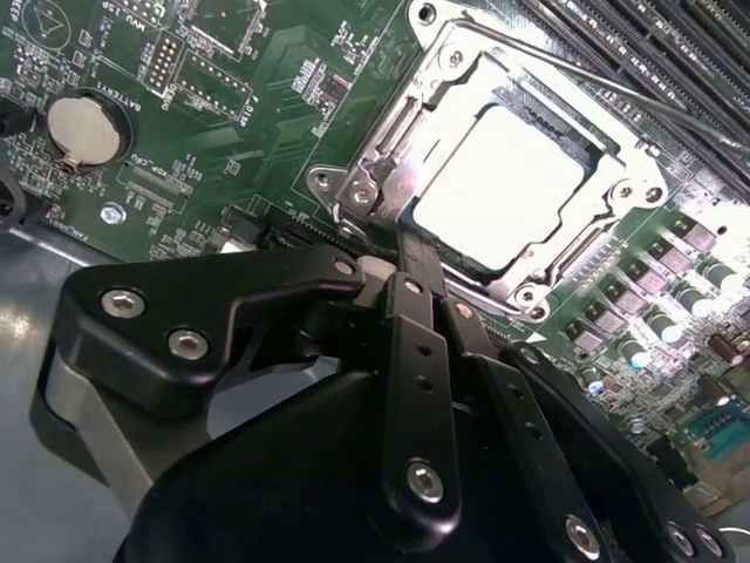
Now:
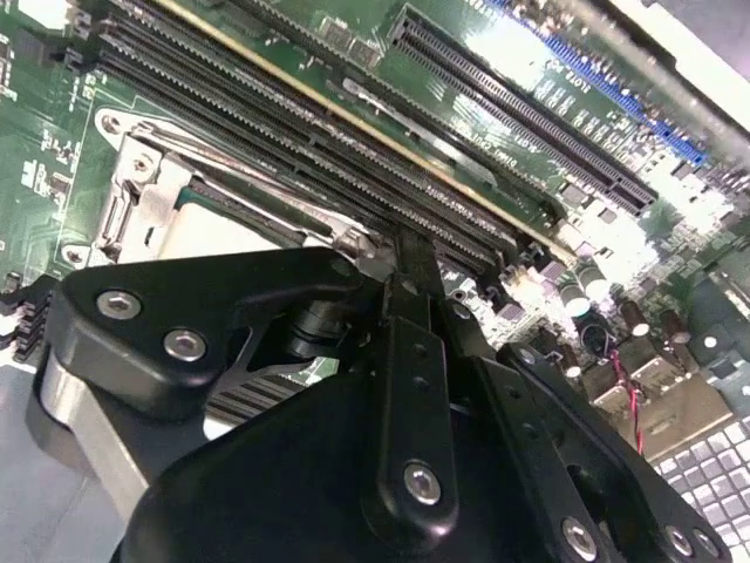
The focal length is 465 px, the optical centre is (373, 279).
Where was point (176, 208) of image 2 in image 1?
[477, 115]
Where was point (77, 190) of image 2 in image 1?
[353, 97]
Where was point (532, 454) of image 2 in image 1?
on the gripper
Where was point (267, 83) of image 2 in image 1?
out of view
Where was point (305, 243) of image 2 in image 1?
[601, 160]
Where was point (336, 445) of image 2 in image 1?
on the gripper
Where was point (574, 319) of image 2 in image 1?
out of view
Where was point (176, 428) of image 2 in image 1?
on the gripper
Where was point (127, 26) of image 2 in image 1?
out of view
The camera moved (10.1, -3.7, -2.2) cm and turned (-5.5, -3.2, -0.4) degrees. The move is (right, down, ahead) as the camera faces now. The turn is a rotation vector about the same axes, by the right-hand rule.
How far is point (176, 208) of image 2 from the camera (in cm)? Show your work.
In image 1: (477, 115)
Lens distortion: small
Corrected for the turn = (477, 115) rotated by (5.5, 3.2, 0.4) degrees = (511, 61)
Disparity in x = 511 - 176 = 335 px
Pixels from centre = 511 - 373 = 138 px
Depth = (focal length * move right - pixels from centre * move ahead) / disparity = (465 * 10.1 - 138 * (-2.2)) / 335 = (4696.5 - (-303.6)) / 335 = 5000.1 / 335 = 14.9 cm
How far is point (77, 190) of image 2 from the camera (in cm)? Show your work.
In image 1: (353, 97)
Lens distortion: small
Corrected for the turn = (353, 97) rotated by (5.5, 3.2, 0.4) degrees = (380, 43)
Disparity in x = 380 - 77 = 303 px
Pixels from centre = 380 - 373 = 7 px
Depth = (focal length * move right - pixels from centre * move ahead) / disparity = (465 * 10.1 - 7 * (-2.2)) / 303 = (4696.5 - (-15.4)) / 303 = 4711.9 / 303 = 15.6 cm
